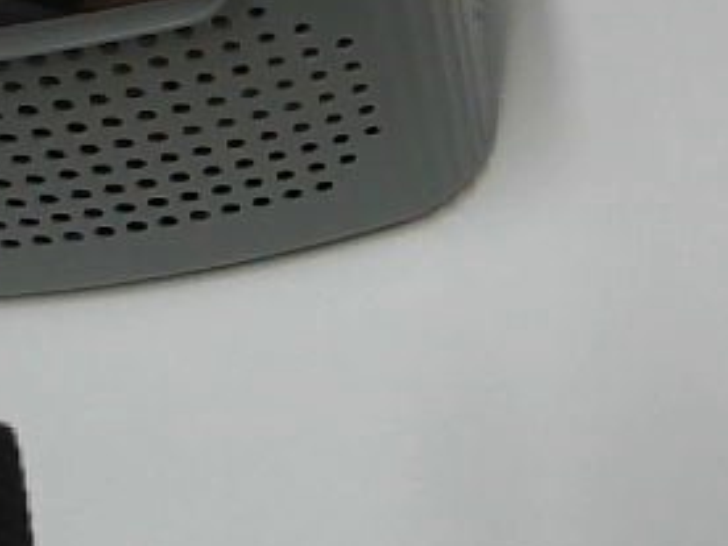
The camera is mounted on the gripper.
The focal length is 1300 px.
What is the depth value of the spot at (185, 331)? Answer: ~0.457 m
How far back from the lens is the grey perforated basket located at (151, 122)? Answer: ~0.396 m
How far does the camera sit from the spot at (288, 54)? Answer: ~0.380 m
Depth to the spot at (724, 333), please. Answer: ~0.411 m
